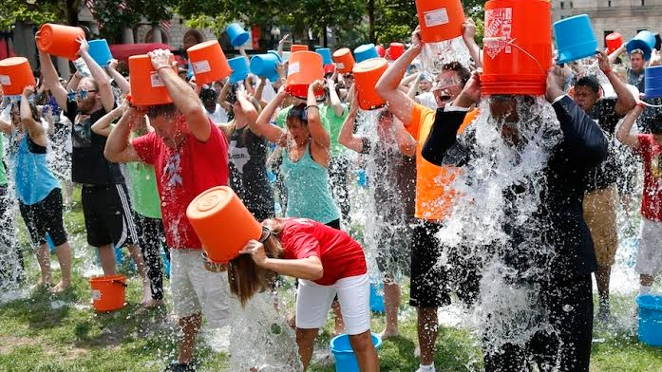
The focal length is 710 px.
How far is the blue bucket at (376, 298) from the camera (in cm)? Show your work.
Edge pixels: (376, 283), (377, 313)
Physical size: about 25.8 cm
Size in the image = sqrt((377 - 376)^2 + (313 - 283)^2) = 30 px
Distance from the camera = focal length * physical size / size in the image = 710 * 25.8 / 30 = 610.6 cm
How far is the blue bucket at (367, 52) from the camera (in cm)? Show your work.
Edge pixels: (353, 55), (377, 49)
Physical size: about 27.0 cm
Size in the image = sqrt((377 - 353)^2 + (55 - 49)^2) = 25 px
Distance from the camera = focal length * physical size / size in the image = 710 * 27.0 / 25 = 766.8 cm
